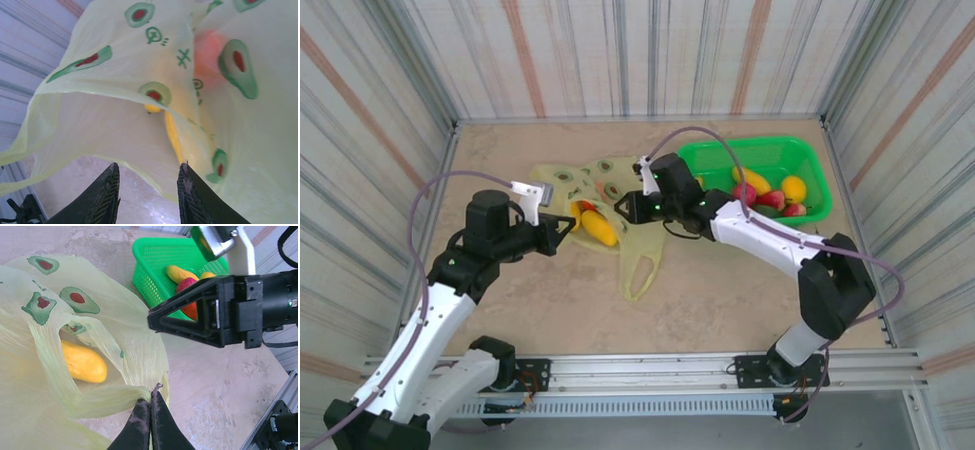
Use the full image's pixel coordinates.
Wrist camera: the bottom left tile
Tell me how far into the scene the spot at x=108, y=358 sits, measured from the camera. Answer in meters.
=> 0.283 meters.
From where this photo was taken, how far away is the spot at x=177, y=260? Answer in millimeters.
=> 577 millimeters.
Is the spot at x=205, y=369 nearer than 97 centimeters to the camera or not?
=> Yes.
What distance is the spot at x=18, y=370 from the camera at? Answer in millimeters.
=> 267 millimeters.
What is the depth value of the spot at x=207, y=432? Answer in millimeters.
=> 377 millimeters.
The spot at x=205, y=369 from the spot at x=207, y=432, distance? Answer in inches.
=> 5.8 inches.
